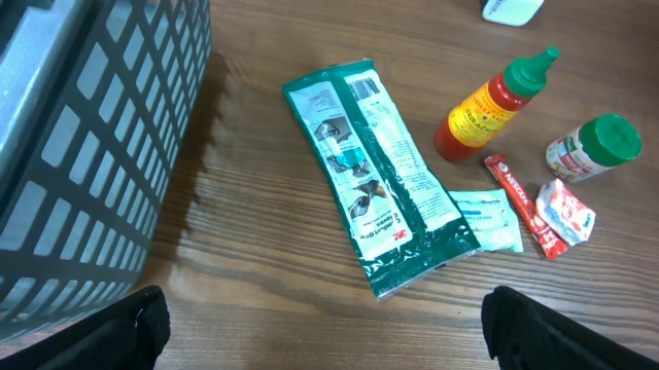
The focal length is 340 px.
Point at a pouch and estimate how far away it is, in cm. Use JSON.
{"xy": [381, 176], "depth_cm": 40.3}
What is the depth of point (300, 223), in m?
0.391
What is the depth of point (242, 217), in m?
0.381
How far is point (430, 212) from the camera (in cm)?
38.7
